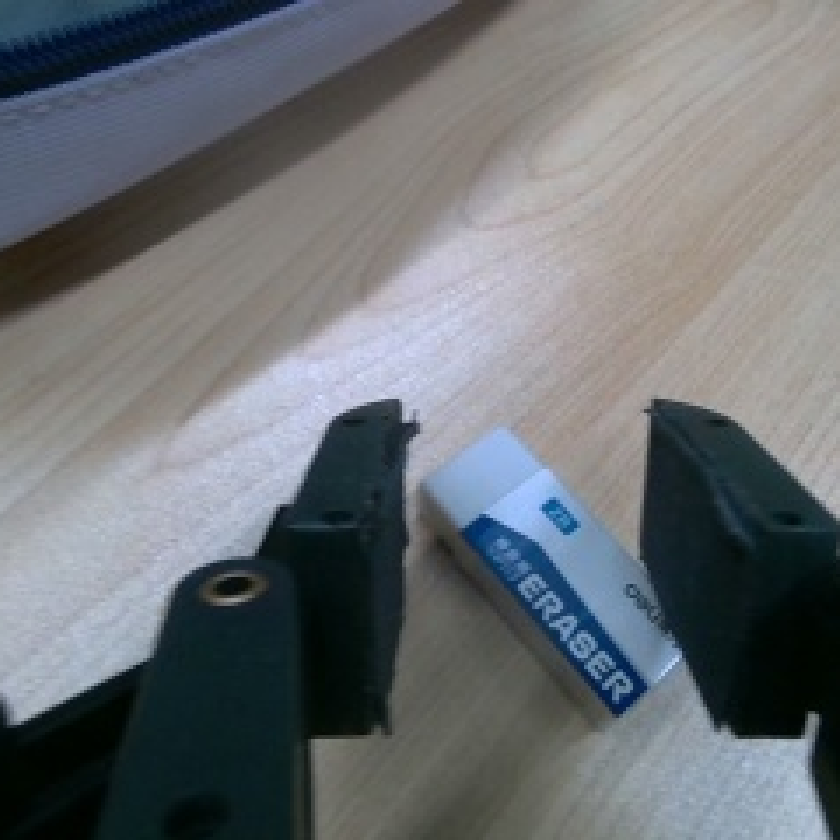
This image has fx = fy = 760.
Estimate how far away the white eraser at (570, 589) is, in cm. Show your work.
True size ≈ 4.2 cm
Opposite edges: (457, 459), (652, 684)
Apparent size = √((652 − 457)² + (684 − 459)²) = 298 px
Depth = focal length × true size ÷ apparent size = 760 × 4.2 ÷ 298 = 10.7 cm
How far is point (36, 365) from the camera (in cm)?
12.8
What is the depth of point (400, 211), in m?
0.15
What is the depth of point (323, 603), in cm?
7.1
